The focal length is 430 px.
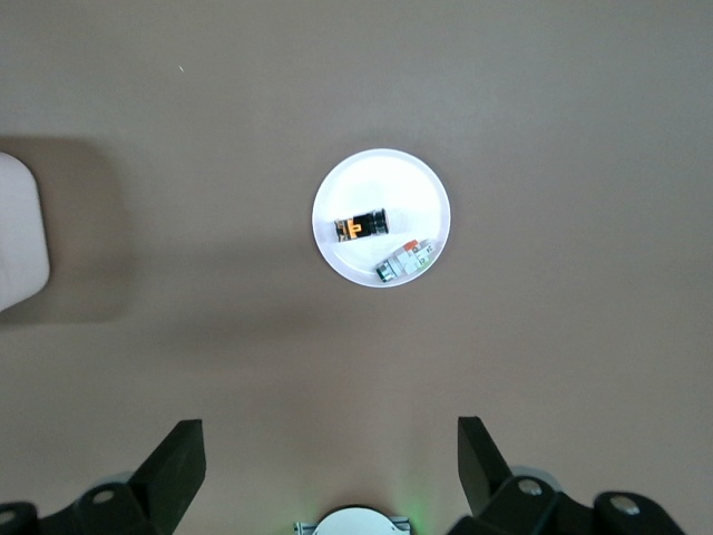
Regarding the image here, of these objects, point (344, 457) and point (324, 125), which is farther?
point (344, 457)

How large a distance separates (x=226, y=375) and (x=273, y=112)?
381 millimetres

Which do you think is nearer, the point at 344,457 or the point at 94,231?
the point at 94,231

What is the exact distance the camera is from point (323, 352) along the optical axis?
24.97 inches

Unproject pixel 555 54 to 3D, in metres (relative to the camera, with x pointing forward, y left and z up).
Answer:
(0.548, -0.252, 0.276)

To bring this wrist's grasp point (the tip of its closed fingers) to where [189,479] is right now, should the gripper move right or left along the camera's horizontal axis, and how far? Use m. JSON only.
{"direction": "left", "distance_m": 0.044}

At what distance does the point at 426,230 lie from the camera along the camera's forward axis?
59.3 cm

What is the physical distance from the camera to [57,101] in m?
0.555

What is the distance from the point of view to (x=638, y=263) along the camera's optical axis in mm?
610

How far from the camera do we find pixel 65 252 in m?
0.598

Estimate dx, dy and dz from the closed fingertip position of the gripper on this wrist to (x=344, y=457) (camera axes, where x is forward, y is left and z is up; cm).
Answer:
(50.9, 1.1, -23.5)

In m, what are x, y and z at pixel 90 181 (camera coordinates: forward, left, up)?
(0.577, 0.362, 0.119)

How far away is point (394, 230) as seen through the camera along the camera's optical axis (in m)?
0.594

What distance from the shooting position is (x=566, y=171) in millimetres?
580

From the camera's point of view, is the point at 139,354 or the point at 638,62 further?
the point at 139,354

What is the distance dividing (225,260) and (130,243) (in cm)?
13.3

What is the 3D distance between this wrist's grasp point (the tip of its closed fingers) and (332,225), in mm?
442

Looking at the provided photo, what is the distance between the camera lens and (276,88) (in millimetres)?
555

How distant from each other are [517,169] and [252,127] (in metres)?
0.358

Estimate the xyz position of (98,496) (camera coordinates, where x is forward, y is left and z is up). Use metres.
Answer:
(0.103, 0.063, -0.055)

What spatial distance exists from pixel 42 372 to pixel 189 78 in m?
0.481

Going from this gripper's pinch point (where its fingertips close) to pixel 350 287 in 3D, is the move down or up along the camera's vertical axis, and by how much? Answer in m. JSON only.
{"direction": "up", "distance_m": 0.035}

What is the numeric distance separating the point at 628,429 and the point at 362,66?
0.670 m

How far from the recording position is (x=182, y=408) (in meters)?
0.651

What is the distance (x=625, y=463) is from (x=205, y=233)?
0.736m
